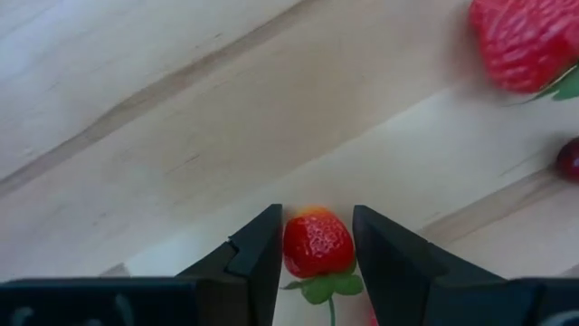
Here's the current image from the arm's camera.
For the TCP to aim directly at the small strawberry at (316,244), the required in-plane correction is 0.2 centimetres to the left and 0.4 centimetres down.
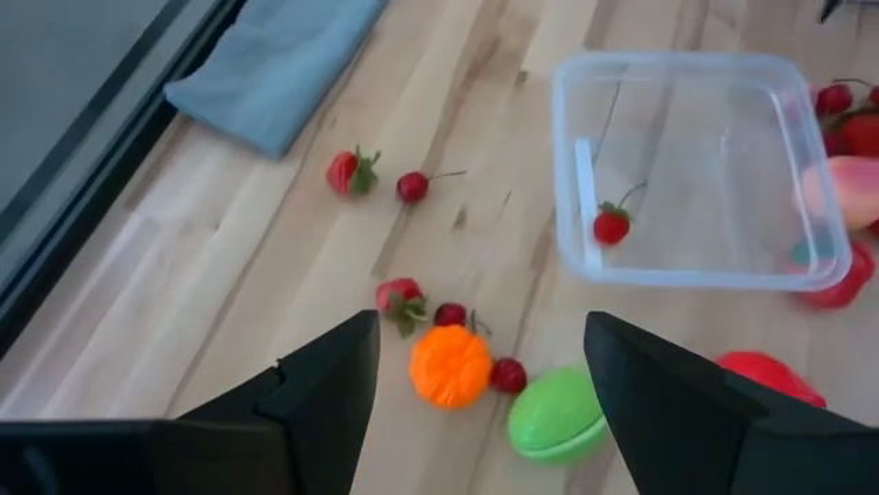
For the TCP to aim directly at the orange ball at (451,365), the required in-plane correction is 0.6 centimetres to the left and 10.5 centimetres down.
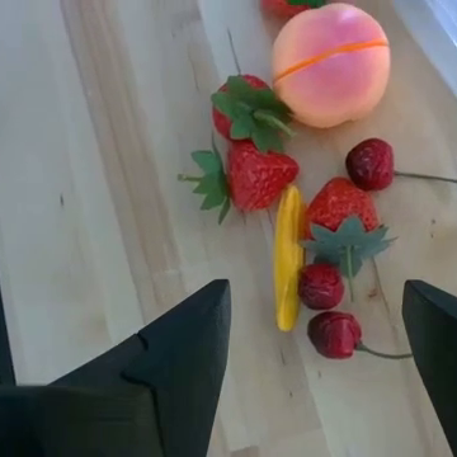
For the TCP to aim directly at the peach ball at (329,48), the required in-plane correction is 0.5 centimetres to the right and 6.4 centimetres up.
